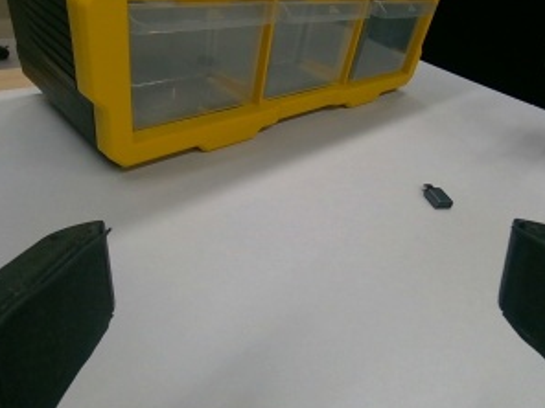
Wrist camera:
What's the distance to the spot at 326,256 from the camera position?
1) 60.8 cm
2) 38.2 cm
3) 24.0 cm
Answer: 3
Looking at this photo, what's the depth of the spot at 109,173?
1) 15.7 cm
2) 26.6 cm
Answer: 2
How far is the spot at 367,50 from me, looking through this camera?
1) 64.4 cm
2) 41.1 cm
Answer: 2
